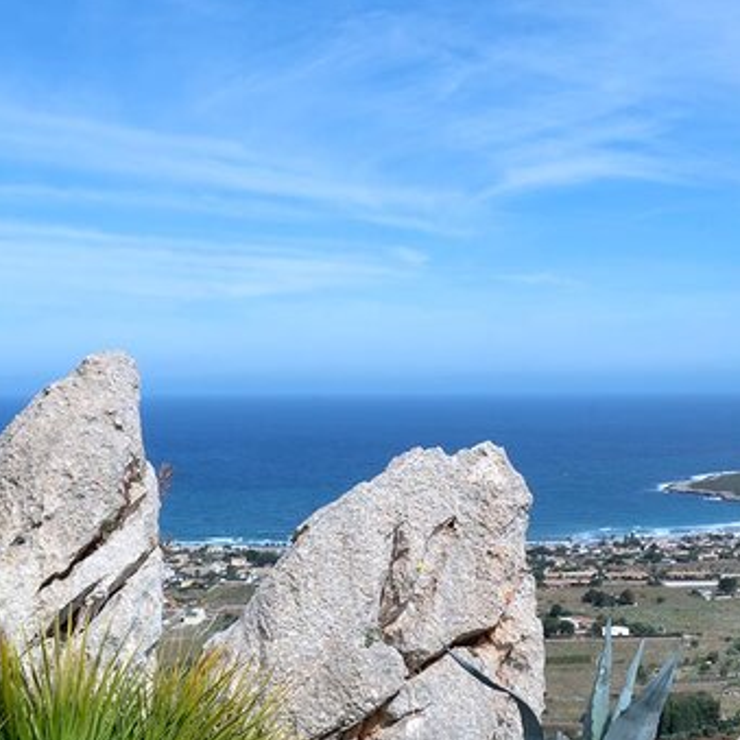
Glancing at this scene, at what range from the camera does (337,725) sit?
8256 mm

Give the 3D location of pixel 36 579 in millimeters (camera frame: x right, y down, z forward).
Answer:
(-2009, 1261, 8422)

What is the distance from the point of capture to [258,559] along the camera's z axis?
2484 centimetres

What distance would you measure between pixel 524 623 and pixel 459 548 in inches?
28.9

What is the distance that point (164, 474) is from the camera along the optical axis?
398 inches

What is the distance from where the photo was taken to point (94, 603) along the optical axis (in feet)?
28.6

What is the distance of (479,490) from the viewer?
29.8 ft

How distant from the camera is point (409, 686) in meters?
8.57

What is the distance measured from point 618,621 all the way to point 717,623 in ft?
16.2

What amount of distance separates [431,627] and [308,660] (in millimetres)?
865

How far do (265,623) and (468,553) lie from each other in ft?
4.74

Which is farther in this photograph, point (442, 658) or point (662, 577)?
point (662, 577)

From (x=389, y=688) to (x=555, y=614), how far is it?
3729 cm

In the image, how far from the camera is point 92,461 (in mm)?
8657

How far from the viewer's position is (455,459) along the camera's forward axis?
9255mm

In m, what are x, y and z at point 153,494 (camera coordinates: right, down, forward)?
(-1.46, 0.84, 9.35)

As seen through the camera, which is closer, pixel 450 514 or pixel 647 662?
pixel 450 514

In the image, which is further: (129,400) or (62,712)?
(129,400)

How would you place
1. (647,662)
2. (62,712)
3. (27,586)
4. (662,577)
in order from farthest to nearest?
1. (662,577)
2. (647,662)
3. (27,586)
4. (62,712)

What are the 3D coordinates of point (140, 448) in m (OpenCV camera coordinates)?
(-1.53, 0.52, 9.26)

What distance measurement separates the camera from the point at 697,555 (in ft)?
244

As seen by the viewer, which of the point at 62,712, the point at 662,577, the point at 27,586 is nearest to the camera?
the point at 62,712

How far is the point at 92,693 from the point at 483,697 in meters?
3.48
